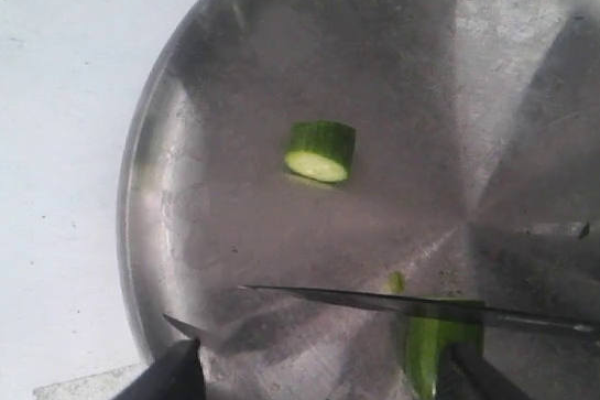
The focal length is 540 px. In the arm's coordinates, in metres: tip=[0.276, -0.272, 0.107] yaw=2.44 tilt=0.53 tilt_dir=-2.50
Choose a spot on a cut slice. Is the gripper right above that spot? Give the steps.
Cut slice: pixel (319, 150)
Where the gripper would land: (292, 358)
Error right in the image ≈ 0.005 m
Error up in the image ≈ 0.066 m
Image right, in the arm's axes = (cos(yaw), sin(yaw)) = (cos(2.44), sin(2.44)) = (-0.764, 0.645)
Image up, in the arm's axes = (-sin(yaw), cos(yaw)) = (-0.645, -0.764)
Move = error right · image right + error up · image up = 0.005 · (-0.764, 0.645) + 0.066 · (-0.645, -0.764) = (-0.046, -0.047) m
Goal = tip + move = (0.276, -0.272) + (-0.046, -0.047) = (0.230, -0.319) m
Length of the move = √((-0.046)² + (-0.047)²) = 0.066 m
Lined up (within 0.02 m)? 0.066 ≥ 0.02, so no
